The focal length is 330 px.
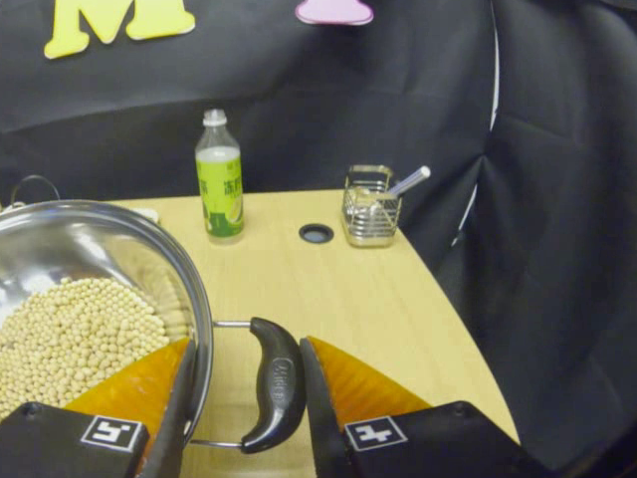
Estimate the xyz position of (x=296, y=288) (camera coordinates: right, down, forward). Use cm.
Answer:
(-2.7, 7.2, 40.7)

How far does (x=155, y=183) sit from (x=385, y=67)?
2.031ft

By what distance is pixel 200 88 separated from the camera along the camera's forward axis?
0.56 metres

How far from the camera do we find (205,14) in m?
0.47

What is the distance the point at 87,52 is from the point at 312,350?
0.76m

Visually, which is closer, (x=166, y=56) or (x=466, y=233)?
(x=166, y=56)

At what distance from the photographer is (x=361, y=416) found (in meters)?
0.09

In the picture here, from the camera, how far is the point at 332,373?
11.6 centimetres

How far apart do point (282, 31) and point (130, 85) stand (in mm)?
350

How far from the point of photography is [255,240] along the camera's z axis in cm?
48.8

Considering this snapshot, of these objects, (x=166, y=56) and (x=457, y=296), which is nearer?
(x=166, y=56)

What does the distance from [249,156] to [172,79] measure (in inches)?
10.33

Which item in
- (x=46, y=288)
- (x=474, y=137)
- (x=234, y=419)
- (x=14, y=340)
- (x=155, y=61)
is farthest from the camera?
(x=474, y=137)

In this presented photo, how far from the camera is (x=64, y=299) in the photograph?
0.634 feet

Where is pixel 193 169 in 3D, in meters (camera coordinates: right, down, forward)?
(-0.277, -0.177, 0.664)

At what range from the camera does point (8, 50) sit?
0.33 m

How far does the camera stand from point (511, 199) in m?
0.72
